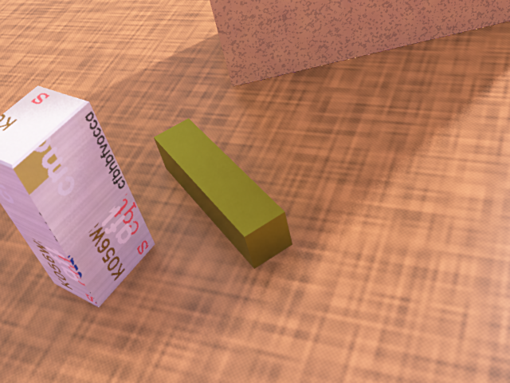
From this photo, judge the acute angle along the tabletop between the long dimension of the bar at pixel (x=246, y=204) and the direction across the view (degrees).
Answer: 57
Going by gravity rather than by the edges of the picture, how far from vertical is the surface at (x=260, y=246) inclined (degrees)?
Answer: 0
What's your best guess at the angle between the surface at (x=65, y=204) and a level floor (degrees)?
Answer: 90
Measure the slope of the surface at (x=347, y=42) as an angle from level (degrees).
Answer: 90
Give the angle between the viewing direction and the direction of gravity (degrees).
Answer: 46
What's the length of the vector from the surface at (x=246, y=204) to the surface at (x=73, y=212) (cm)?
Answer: 6
